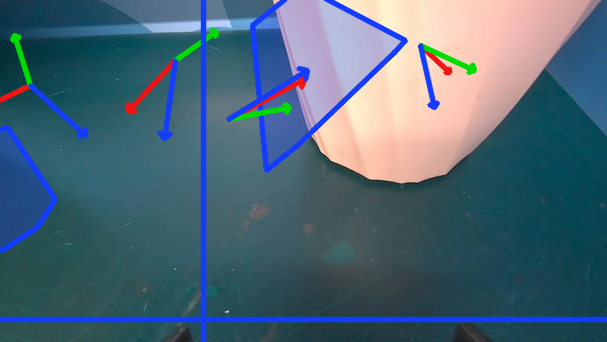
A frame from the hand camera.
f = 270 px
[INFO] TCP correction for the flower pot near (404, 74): 0.044 m to the right, then 0.076 m up
